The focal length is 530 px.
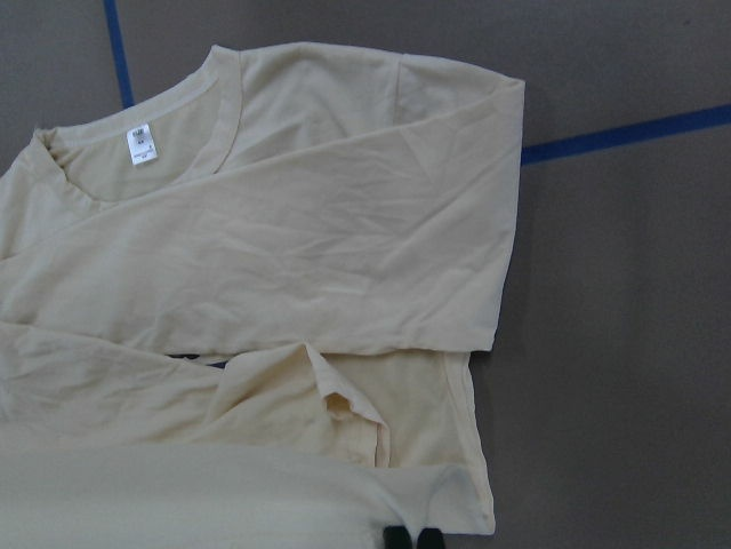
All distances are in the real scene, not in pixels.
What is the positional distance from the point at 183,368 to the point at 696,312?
0.337 metres

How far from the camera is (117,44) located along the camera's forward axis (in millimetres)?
387

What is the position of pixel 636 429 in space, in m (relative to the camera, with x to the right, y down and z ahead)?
(0.156, 0.091, 0.305)

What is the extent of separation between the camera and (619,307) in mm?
303

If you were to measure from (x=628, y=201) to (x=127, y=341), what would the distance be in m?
0.360

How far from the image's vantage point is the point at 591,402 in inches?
12.26

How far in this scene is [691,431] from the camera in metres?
0.297

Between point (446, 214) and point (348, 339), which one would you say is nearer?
point (446, 214)

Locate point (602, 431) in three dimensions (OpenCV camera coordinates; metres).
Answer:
(0.139, 0.094, 0.311)

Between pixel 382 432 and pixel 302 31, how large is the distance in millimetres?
268

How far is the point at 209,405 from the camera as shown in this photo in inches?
15.09

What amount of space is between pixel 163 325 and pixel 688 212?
35.1 centimetres

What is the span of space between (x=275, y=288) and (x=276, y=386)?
68mm

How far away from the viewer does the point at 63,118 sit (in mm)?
407

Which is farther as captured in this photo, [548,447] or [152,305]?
[152,305]

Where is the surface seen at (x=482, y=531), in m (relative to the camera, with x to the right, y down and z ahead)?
(0.060, 0.135, 0.275)

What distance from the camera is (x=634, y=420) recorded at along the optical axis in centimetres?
30.5

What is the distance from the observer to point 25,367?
1.431 feet

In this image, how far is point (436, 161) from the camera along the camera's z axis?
0.318 metres

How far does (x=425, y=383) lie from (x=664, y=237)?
163 millimetres
